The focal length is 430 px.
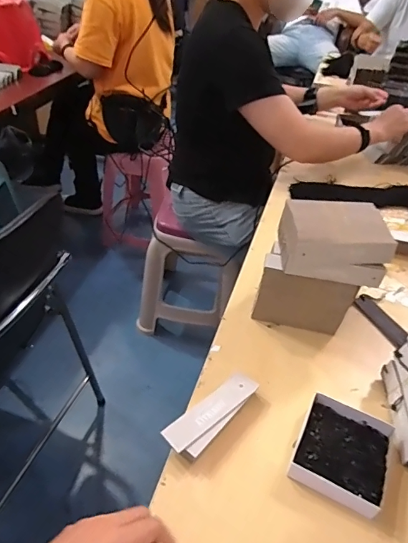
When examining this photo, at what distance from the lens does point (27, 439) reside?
122.7 cm

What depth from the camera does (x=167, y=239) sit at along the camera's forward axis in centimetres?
131.7

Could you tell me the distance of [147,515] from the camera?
366 mm

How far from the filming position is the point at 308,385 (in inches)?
22.06

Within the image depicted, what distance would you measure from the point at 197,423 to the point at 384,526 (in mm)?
215

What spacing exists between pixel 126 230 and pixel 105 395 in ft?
2.644

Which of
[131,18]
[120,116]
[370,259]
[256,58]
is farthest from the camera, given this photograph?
[120,116]

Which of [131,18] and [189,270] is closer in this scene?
[131,18]

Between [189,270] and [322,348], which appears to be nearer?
[322,348]

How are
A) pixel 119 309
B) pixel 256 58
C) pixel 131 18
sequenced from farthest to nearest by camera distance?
pixel 119 309
pixel 131 18
pixel 256 58

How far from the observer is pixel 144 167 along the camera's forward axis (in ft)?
5.020

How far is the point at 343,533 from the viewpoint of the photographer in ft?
1.406

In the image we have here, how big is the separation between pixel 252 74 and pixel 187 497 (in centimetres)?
95.8

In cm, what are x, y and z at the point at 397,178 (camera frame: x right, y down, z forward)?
(46.2, -22.2, 102.7)

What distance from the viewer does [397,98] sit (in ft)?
4.325

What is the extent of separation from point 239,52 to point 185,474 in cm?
93.5

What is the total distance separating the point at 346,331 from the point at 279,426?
0.201m

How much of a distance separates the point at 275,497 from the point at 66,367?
1056mm

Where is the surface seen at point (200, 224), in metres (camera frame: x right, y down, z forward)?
(-0.009, -0.129, 1.181)

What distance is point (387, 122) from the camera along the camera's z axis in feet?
3.348

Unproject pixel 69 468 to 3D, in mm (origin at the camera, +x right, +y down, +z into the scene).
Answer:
(-370, 541, 1169)

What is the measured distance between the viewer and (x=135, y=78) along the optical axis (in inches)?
55.30
